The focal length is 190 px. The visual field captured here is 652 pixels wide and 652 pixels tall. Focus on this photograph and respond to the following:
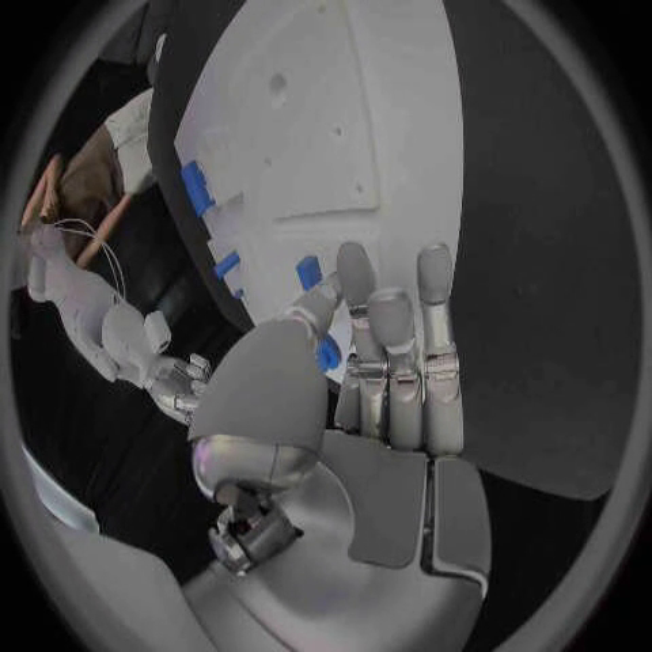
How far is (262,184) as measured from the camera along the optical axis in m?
0.144

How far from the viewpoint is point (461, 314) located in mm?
119

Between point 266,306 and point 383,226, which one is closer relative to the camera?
point 383,226

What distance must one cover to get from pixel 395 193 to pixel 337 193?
0.128 feet

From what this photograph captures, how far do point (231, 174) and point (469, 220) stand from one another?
0.696 ft

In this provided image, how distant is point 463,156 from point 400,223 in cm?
5.3

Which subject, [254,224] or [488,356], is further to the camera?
[254,224]

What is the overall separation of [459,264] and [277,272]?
0.188 m

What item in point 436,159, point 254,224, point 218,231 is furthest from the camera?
point 218,231

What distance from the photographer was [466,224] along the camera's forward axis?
0.085 m

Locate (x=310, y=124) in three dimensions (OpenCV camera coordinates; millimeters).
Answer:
(-12, -105, 92)

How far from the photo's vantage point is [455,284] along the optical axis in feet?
0.364

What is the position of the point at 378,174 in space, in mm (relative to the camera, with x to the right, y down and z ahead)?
(31, -76, 98)

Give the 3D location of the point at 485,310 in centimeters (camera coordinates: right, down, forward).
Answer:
(11.1, -0.9, 10.3)

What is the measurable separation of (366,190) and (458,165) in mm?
57

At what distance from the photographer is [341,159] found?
0.321 ft

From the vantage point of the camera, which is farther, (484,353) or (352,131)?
(484,353)

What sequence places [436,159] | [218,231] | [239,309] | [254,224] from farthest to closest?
[239,309], [218,231], [254,224], [436,159]

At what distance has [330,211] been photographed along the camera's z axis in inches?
5.18

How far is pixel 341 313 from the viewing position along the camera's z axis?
0.192m

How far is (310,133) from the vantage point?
0.096 meters

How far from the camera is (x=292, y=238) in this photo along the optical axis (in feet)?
0.540

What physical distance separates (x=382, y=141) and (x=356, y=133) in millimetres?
16
